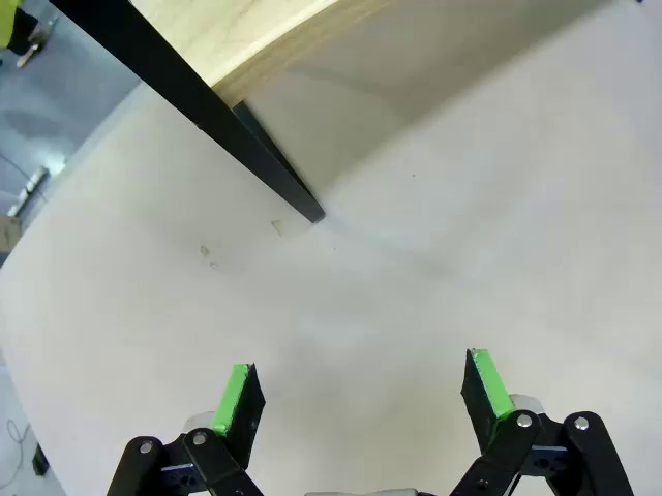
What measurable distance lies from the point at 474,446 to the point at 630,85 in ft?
1.018

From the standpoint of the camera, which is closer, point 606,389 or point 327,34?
point 327,34

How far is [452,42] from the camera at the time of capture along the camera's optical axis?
0.829ft

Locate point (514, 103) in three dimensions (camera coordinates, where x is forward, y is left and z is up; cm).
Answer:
(23.8, -13.1, 11.0)

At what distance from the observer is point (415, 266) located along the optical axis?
9.39 inches

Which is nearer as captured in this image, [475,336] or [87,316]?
[475,336]

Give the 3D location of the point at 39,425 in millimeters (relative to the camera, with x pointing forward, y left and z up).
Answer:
(286, 322, -186)

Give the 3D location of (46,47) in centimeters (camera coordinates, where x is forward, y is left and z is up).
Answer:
(177.2, 204.4, 146.8)

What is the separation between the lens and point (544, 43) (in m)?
0.238

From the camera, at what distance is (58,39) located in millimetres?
1744

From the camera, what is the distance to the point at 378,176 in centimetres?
25.0

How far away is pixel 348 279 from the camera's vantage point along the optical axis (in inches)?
9.67

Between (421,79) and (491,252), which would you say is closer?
(491,252)

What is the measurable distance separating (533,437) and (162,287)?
0.267 metres

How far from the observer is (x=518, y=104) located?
23.7 centimetres

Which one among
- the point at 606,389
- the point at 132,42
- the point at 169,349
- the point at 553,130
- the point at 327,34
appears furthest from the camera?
the point at 169,349

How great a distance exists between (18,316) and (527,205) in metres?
0.498

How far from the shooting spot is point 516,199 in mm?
231

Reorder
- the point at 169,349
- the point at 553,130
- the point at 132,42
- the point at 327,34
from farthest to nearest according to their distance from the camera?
the point at 169,349 → the point at 553,130 → the point at 327,34 → the point at 132,42

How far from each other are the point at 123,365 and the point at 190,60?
10.41 inches

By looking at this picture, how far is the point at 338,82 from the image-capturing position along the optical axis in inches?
10.47

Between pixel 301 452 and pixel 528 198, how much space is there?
0.233 metres

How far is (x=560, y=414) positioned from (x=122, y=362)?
337 mm
